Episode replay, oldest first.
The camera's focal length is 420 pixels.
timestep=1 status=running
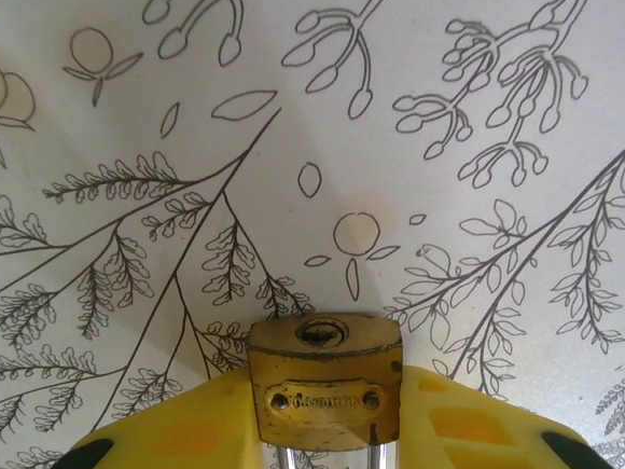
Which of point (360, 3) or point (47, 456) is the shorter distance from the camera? point (360, 3)
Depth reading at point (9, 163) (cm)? 7.5
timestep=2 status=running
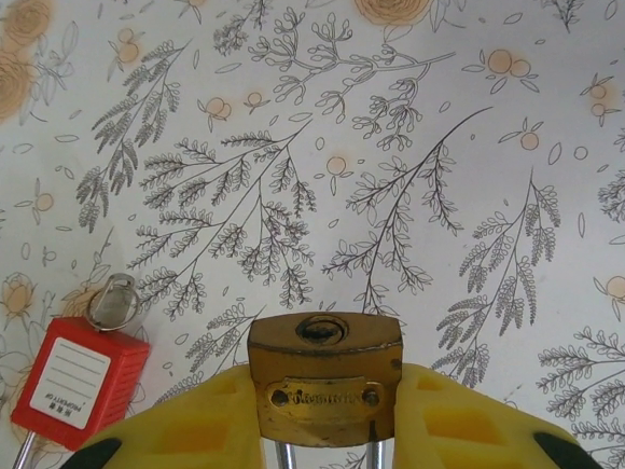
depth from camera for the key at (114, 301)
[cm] 19.8
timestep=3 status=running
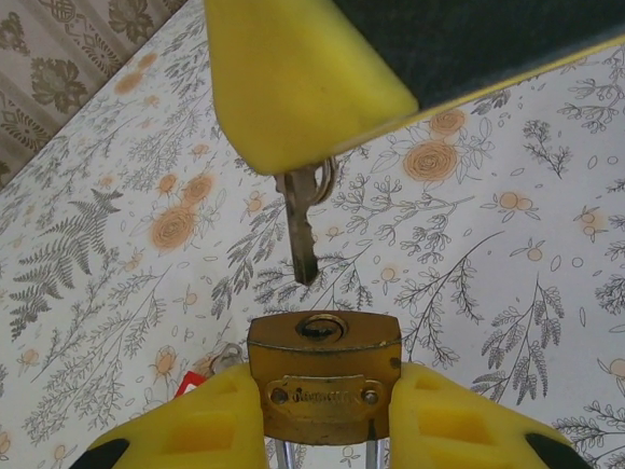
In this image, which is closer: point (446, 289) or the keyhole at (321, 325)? keyhole at (321, 325)
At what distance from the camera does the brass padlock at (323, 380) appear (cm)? 8.2
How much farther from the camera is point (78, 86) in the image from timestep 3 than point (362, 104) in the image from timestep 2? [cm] 35.5
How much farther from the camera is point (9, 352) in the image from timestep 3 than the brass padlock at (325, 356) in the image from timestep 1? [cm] 27.0
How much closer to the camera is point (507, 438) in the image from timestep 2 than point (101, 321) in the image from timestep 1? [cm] 2.6
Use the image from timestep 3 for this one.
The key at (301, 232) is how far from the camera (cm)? 7.8
